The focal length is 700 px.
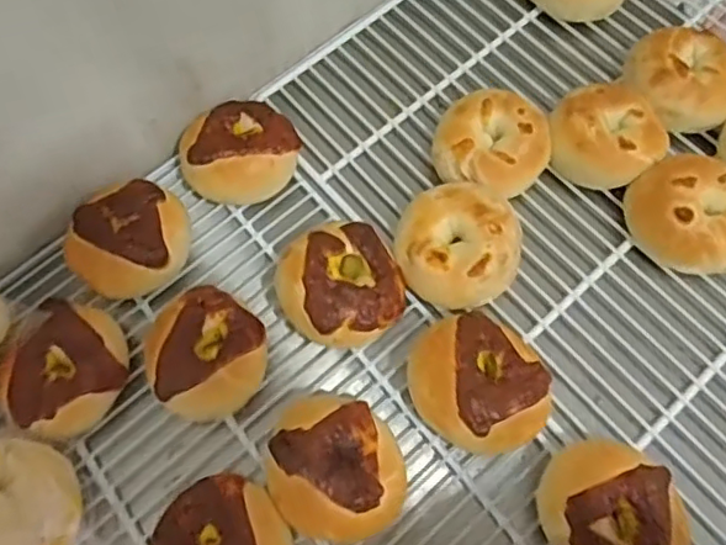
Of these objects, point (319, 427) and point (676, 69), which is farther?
point (676, 69)

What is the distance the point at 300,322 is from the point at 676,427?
0.32 metres

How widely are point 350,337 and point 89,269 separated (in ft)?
0.75

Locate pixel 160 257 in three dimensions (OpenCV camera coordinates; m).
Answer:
(-0.174, -0.014, 0.596)

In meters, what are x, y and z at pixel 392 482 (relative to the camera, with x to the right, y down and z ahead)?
(0.021, 0.154, 0.546)

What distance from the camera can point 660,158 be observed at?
64.0 centimetres

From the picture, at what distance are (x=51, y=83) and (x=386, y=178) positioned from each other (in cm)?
31.5

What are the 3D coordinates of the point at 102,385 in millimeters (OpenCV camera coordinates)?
(-211, 89, 573)

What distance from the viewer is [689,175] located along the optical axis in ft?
2.04

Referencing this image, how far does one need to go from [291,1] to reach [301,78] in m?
0.10

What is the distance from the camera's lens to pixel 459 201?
0.62 m

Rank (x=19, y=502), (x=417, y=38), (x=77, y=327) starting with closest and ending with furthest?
(x=19, y=502), (x=77, y=327), (x=417, y=38)

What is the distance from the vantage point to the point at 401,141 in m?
0.69

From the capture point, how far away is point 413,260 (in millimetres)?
609

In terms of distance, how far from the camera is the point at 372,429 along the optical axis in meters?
0.56

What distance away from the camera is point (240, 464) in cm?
59.3

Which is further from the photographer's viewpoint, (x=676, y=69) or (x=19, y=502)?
(x=676, y=69)

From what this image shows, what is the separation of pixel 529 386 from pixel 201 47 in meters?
0.38

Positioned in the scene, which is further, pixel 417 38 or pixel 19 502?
pixel 417 38

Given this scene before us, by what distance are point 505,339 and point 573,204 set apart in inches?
6.57

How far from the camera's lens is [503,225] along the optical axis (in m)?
0.61

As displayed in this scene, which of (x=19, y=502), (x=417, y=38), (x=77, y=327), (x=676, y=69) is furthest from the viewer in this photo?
(x=417, y=38)

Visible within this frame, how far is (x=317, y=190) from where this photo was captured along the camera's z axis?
0.67m
